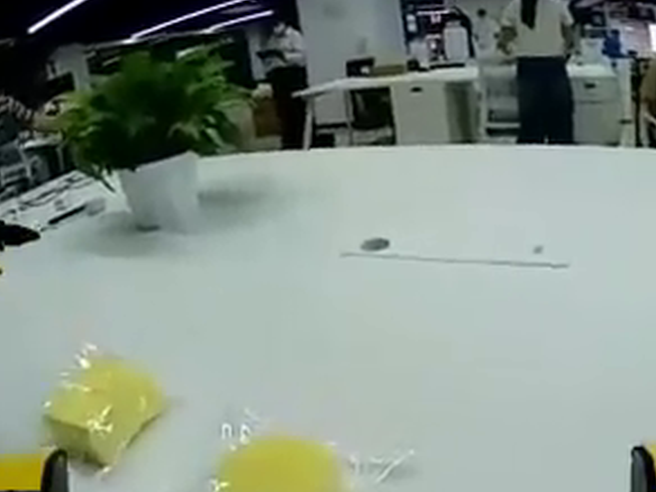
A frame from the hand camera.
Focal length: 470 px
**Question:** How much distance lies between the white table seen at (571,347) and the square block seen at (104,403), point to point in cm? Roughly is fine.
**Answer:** 40 centimetres

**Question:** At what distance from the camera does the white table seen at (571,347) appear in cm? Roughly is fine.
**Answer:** 37 centimetres

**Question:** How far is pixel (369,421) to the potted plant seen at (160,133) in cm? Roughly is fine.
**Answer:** 64 centimetres

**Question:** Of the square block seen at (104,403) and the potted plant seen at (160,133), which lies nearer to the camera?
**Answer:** the square block

